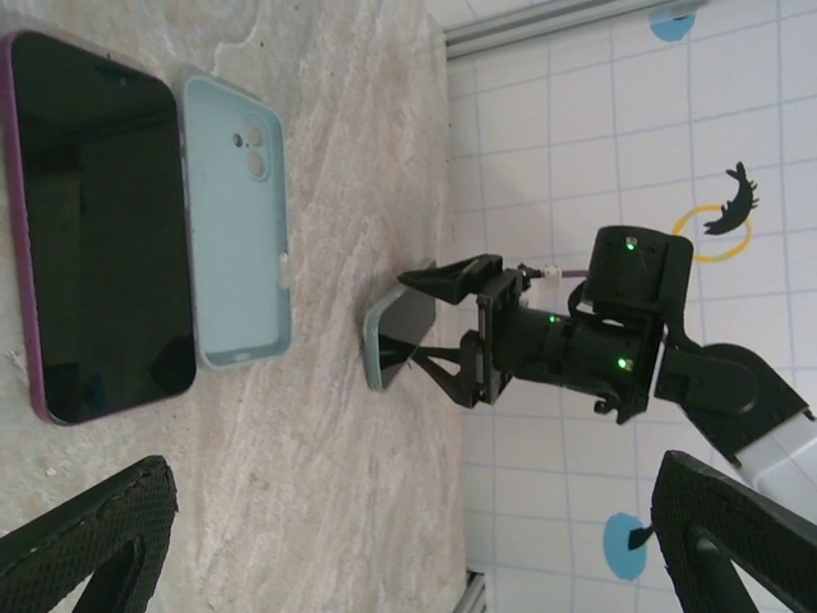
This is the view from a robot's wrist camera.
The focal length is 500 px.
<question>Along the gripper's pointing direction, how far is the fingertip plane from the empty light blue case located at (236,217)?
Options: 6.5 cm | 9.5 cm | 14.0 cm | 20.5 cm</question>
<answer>20.5 cm</answer>
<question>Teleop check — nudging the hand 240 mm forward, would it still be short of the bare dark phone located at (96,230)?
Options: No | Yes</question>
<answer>No</answer>
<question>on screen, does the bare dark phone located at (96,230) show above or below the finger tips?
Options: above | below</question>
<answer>above</answer>
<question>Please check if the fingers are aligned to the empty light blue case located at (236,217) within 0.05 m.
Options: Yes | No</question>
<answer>No</answer>
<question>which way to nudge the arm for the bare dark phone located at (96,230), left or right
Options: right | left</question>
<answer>left</answer>
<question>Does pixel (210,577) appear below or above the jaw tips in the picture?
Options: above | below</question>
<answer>below</answer>
